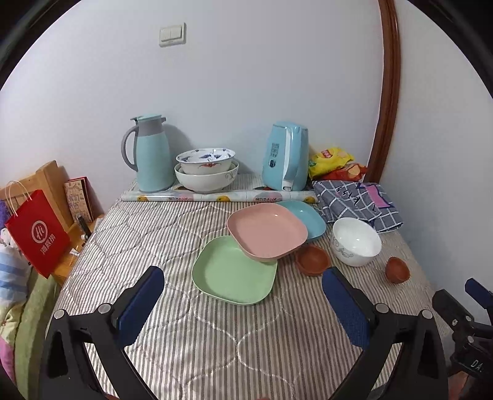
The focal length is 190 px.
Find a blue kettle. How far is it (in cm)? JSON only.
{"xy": [286, 155], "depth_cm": 48.6}
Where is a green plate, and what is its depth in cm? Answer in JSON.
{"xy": [234, 272], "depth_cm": 34.0}
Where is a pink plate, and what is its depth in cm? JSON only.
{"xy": [266, 229], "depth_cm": 38.7}
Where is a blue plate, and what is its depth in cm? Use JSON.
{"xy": [309, 215], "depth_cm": 46.0}
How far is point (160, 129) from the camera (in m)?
0.489
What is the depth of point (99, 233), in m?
0.399
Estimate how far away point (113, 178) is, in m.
0.646
